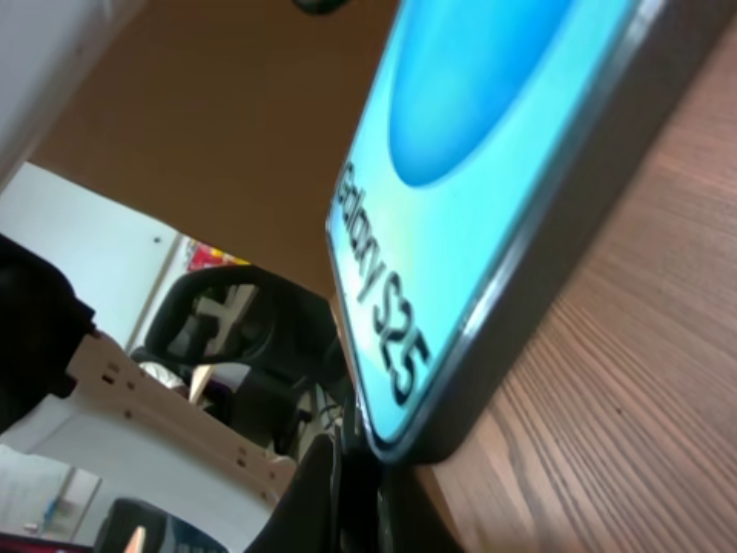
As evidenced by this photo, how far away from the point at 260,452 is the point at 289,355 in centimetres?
122.7

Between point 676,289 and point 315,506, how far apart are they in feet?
1.173

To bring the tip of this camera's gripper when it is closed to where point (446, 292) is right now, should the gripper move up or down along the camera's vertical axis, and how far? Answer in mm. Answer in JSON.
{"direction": "up", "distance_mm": 33}

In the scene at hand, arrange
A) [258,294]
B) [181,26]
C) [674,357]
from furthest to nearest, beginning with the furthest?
[258,294], [181,26], [674,357]

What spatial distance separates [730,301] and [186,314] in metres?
1.401

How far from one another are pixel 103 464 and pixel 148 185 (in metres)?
0.570

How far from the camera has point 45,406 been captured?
9.95 inches

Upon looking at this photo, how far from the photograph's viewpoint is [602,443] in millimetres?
350

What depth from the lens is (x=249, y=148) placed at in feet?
2.492

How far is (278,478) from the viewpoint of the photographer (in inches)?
14.03

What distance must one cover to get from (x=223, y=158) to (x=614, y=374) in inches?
24.33

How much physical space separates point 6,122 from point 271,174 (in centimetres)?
60.7

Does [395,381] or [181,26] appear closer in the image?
[395,381]

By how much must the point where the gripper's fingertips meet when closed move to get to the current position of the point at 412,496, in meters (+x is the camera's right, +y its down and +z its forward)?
(0.008, -0.004, -0.026)

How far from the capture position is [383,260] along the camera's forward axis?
0.070 meters

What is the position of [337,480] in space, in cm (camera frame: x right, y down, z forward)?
(-0.5, 3.0, 7.3)

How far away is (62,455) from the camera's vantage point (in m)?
0.272

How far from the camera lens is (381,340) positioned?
6.3 centimetres

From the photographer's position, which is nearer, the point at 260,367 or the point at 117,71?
the point at 117,71

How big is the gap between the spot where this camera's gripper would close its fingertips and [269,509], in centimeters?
27.4

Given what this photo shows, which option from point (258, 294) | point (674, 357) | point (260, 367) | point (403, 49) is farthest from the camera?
point (258, 294)

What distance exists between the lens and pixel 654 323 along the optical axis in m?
0.350

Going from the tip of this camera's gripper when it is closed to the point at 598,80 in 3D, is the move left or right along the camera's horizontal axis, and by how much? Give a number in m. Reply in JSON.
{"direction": "right", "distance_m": 0.020}

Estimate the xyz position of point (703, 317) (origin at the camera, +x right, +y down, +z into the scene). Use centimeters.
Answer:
(21.6, 2.6, 32.3)

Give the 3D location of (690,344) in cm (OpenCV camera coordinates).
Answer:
(20.8, 4.4, 32.3)

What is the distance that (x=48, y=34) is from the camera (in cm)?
17.6

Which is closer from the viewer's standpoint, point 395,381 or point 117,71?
point 395,381
